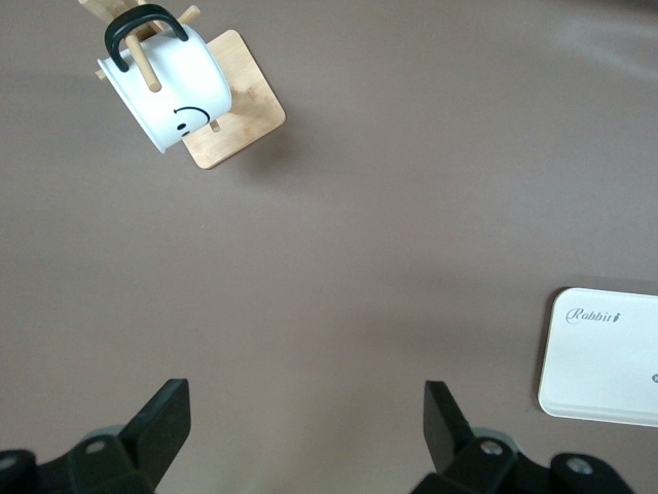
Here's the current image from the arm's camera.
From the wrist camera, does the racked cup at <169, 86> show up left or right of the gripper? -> I'd say left.
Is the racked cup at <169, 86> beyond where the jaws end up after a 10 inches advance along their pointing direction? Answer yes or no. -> no
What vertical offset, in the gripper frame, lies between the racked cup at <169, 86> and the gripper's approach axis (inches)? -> Estimate: 7.4 inches up.
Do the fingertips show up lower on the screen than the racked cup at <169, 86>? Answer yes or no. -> Yes.
